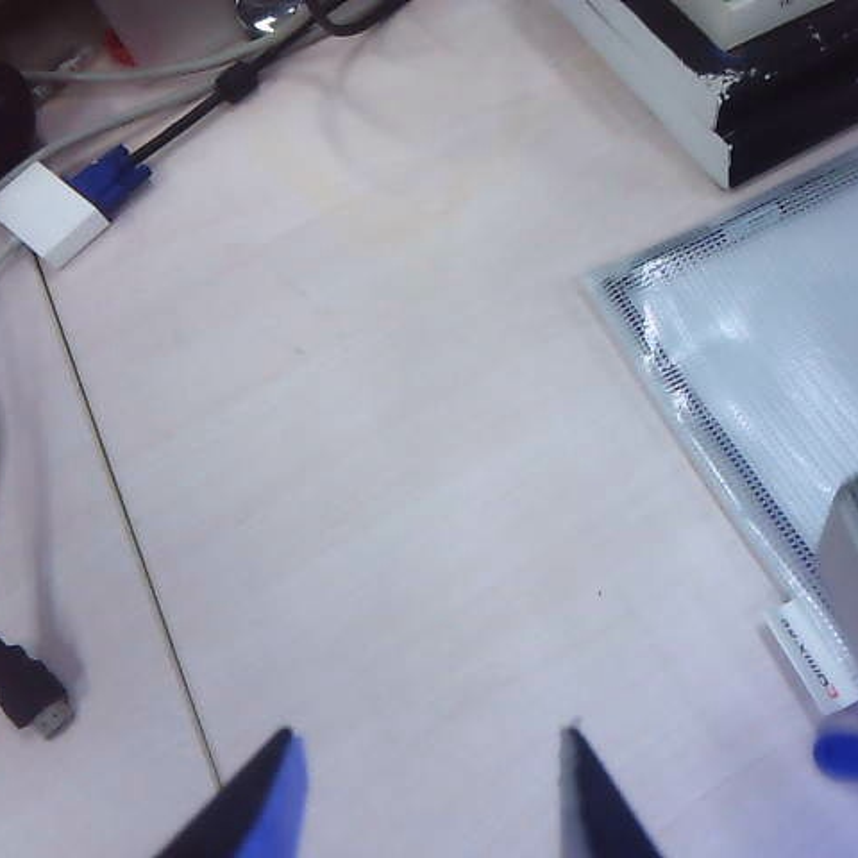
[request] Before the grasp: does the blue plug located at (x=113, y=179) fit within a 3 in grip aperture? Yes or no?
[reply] yes
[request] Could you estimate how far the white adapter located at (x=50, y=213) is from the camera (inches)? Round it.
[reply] It's 17 in away.
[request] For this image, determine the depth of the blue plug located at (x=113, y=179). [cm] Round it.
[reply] The depth is 44 cm.
